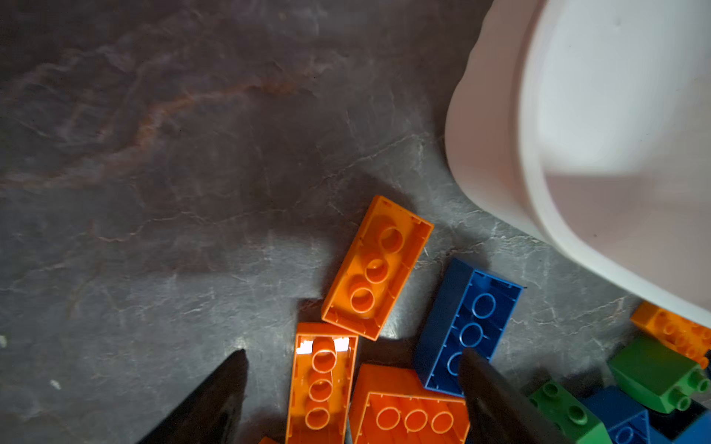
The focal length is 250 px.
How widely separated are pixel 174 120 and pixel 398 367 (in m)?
0.173

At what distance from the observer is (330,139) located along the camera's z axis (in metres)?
0.124

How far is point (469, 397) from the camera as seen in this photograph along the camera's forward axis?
89 millimetres

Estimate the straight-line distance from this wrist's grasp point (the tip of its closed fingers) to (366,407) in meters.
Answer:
0.067

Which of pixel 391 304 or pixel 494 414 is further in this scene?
pixel 391 304

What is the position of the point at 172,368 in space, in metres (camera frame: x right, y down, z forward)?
(-0.094, 0.072, 0.130)

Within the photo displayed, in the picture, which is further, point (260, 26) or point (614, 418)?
point (614, 418)

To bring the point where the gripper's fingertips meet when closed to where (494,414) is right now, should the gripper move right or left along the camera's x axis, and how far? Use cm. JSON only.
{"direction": "right", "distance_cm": 4.2}

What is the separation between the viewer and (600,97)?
0.139 meters

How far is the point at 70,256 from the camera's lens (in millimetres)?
114

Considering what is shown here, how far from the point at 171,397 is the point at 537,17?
0.688 ft

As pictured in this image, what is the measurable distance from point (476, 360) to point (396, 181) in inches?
3.24

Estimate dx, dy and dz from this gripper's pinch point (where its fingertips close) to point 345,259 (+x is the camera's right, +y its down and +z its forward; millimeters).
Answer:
(-3, -32, 34)

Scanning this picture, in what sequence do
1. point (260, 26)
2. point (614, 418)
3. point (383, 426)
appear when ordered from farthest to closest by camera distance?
point (614, 418)
point (383, 426)
point (260, 26)

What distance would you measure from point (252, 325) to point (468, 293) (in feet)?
0.385

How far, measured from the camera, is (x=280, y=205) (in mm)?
125

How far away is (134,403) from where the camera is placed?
130 millimetres

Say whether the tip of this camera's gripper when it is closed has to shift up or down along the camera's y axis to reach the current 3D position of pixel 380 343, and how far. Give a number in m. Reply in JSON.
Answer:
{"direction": "down", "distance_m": 0.018}

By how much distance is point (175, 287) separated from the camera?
0.124 m

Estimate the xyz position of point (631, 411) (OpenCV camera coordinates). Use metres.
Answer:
(0.178, 0.114, 0.160)

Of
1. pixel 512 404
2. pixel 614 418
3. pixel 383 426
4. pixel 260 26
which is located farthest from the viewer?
pixel 614 418

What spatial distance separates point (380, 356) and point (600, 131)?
0.177m

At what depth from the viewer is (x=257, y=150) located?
0.391 ft

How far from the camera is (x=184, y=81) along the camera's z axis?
110 mm

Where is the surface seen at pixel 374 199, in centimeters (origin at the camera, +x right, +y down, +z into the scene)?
(1.1, -1.0, 12.4)

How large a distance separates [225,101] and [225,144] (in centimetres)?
1.8

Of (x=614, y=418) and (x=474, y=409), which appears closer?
(x=474, y=409)
